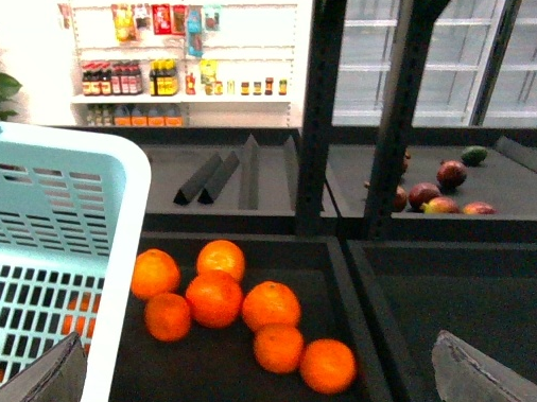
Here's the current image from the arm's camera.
Question: How big is the gap between the gripper tips and the basket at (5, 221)? Report lengths in mm.
Answer: 392

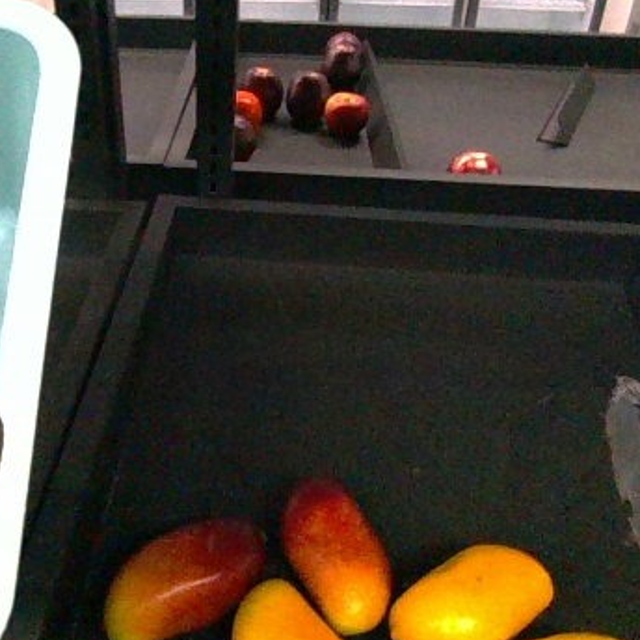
Question: How big is the gap between the gripper tips and the deep red oval mango at (192, 573)? Report lengths in mm.
Answer: 445

